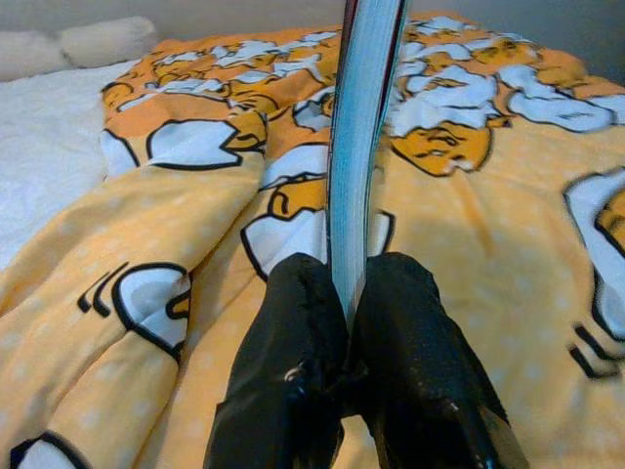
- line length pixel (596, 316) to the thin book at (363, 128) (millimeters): 260
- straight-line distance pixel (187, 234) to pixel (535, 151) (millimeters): 358
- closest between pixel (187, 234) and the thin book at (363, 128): thin book at (363, 128)
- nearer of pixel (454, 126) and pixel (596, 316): pixel (596, 316)
